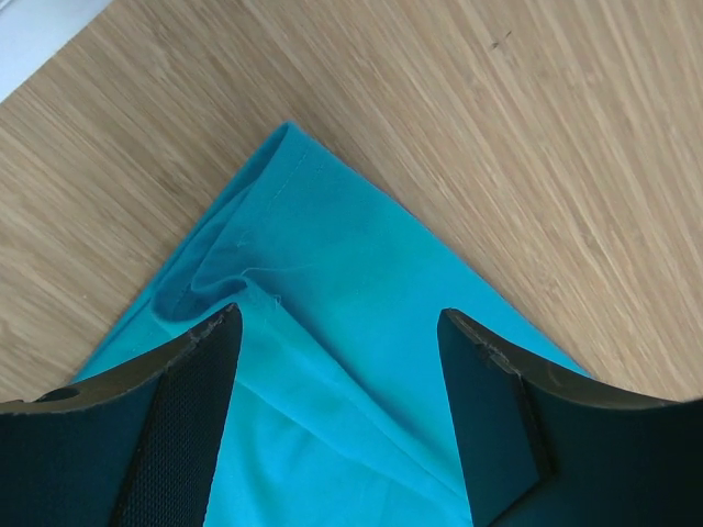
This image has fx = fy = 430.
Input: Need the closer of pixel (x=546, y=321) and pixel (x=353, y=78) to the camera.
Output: pixel (x=353, y=78)
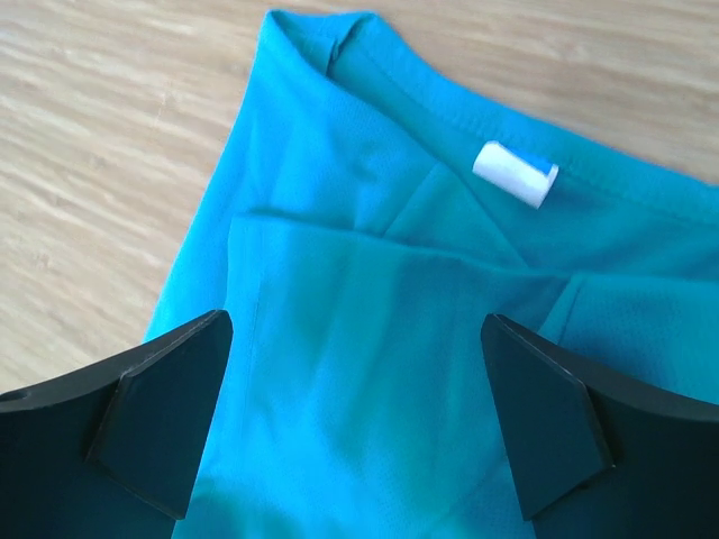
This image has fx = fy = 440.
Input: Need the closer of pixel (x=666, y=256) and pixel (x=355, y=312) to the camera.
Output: pixel (x=666, y=256)
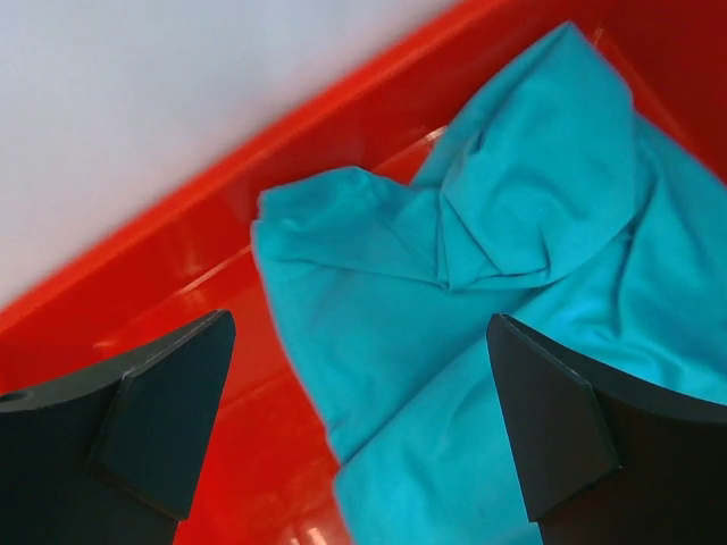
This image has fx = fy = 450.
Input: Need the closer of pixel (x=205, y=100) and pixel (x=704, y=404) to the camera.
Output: pixel (x=704, y=404)
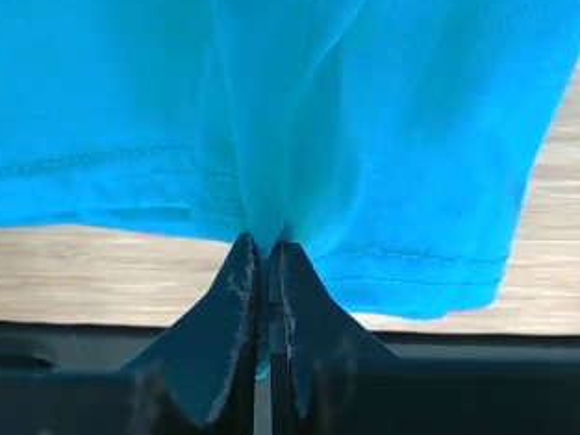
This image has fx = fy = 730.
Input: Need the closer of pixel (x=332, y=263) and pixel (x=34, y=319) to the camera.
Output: pixel (x=332, y=263)
